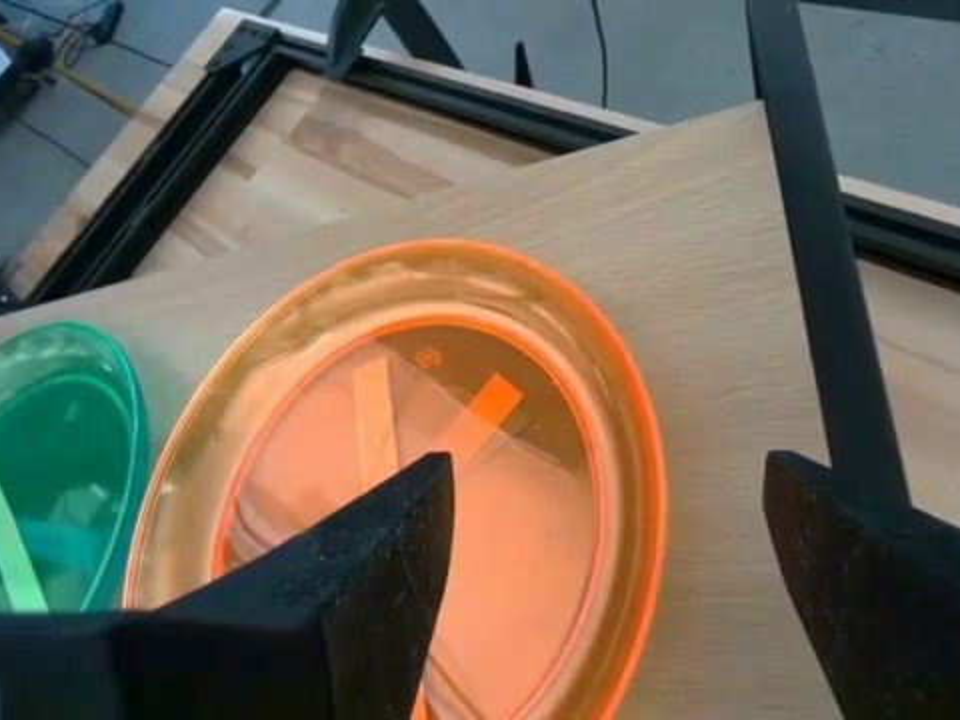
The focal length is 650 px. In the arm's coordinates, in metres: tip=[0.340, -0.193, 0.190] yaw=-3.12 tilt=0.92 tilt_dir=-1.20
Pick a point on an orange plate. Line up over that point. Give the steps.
Orange plate: pixel (433, 349)
Where the gripper would land: (687, 534)
Offset right in the picture ≈ -0.071 m
Offset up in the picture ≈ 0.061 m
Picture right, in the arm's axes = (cos(yaw), sin(yaw)) = (cos(-3.12), sin(-3.12)) = (-1.000, -0.022)
Picture up, in the arm's axes = (-sin(yaw), cos(yaw)) = (0.022, -1.000)
Move = offset right × picture right + offset up × picture up = -0.071 × (-1.000, -0.022) + 0.061 × (0.022, -1.000) = (0.072, -0.059) m
New position = tip + move = (0.340, -0.193) + (0.072, -0.059) = (0.412, -0.252) m
Distance to move = √(0.072² + (-0.059)²) = 0.093 m
Lined up before the move (within 0.02 m)? 0.093 ≥ 0.02, so no
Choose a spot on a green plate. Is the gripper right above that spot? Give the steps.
Green plate: pixel (33, 427)
Where the gripper would land: (687, 534)
Offset right in the picture ≈ -0.252 m
Offset up in the picture ≈ 0.060 m
Picture right, in the arm's axes = (cos(yaw), sin(yaw)) = (cos(-3.12), sin(-3.12)) = (-1.000, -0.022)
Picture up, in the arm's axes = (-sin(yaw), cos(yaw)) = (0.022, -1.000)
Move = offset right × picture right + offset up × picture up = -0.252 × (-1.000, -0.022) + 0.060 × (0.022, -1.000) = (0.253, -0.054) m
New position = tip + move = (0.340, -0.193) + (0.253, -0.054) = (0.593, -0.247) m
Distance to move = √(0.253² + (-0.054)²) = 0.259 m
Lined up (within 0.02 m)? 0.259 ≥ 0.02, so no
